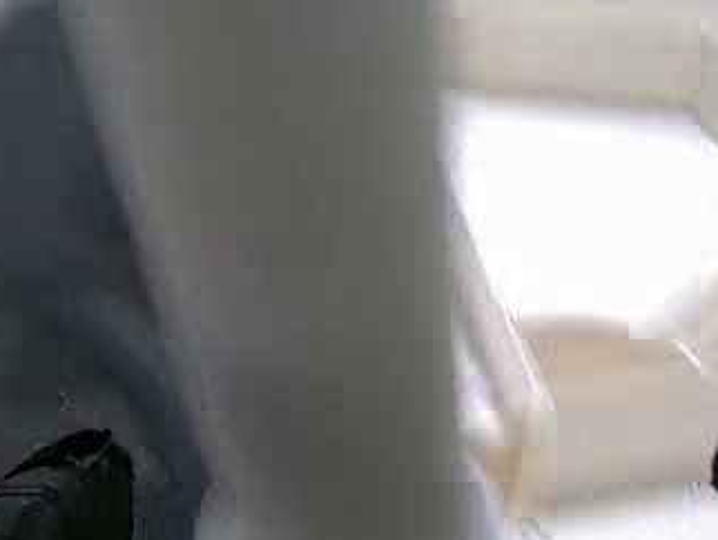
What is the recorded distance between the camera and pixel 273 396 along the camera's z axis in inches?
4.00

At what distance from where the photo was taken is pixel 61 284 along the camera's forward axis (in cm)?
27.6

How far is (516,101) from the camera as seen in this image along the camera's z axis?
0.329 meters

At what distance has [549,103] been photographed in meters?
0.325

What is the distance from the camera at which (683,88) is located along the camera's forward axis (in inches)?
12.69

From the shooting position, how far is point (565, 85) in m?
0.336

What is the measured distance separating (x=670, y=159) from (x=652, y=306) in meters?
0.076

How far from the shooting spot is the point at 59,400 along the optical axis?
0.235 metres

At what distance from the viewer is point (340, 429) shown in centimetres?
10.3

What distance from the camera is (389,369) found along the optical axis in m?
0.100

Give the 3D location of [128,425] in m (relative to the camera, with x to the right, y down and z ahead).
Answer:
(-0.058, 0.039, 0.225)

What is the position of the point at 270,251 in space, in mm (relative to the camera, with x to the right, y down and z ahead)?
(-9, -2, 91)

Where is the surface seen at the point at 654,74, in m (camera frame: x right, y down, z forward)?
(0.104, -0.068, 0.329)
